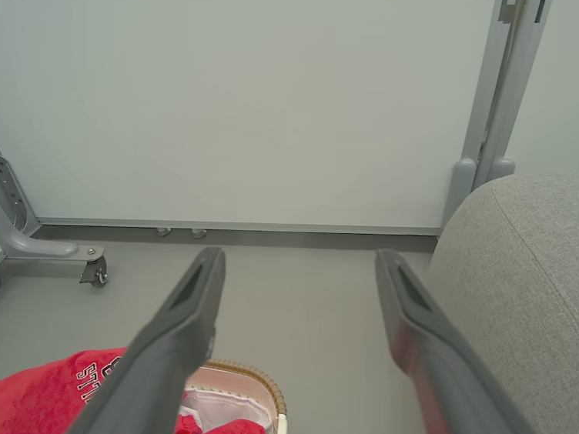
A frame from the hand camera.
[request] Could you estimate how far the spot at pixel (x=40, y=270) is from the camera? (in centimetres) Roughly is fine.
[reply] 86cm.
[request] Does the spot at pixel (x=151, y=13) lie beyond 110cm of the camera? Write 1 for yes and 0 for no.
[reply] 0
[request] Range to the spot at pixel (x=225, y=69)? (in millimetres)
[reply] 666mm.
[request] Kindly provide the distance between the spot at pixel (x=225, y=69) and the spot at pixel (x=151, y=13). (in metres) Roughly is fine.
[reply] 0.15m.
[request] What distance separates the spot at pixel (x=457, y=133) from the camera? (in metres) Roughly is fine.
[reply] 0.68m.
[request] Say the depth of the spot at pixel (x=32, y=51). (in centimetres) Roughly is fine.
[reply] 68cm.
